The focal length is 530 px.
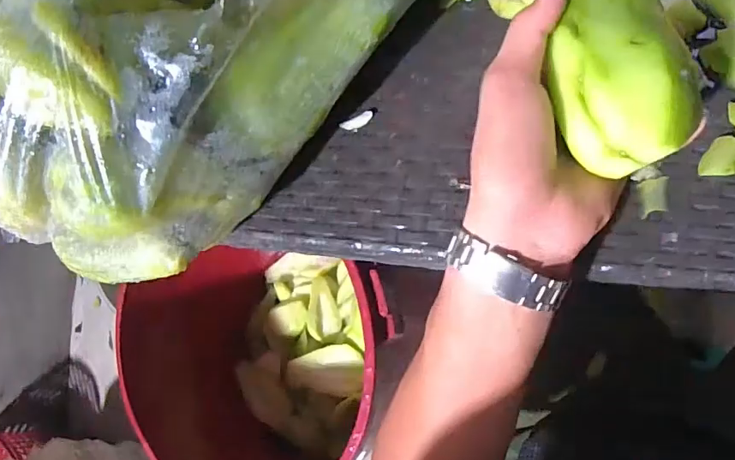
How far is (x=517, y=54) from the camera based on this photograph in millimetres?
234

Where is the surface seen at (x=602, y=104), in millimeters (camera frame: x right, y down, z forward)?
(104, -58, 217)

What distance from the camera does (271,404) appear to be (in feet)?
2.96

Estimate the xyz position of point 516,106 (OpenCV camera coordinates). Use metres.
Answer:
(0.068, -0.058, 0.236)

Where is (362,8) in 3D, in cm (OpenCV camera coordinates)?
(-1.0, -14.1, 32.3)

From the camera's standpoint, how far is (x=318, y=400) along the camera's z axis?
871mm

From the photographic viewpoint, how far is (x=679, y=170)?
29.7 cm

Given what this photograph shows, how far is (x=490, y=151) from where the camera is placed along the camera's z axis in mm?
242

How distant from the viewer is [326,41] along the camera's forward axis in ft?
1.07

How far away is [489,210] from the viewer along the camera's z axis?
247 mm

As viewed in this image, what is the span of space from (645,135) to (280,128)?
0.738ft

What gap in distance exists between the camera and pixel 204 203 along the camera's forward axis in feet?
1.10

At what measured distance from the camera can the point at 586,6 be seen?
0.23 m
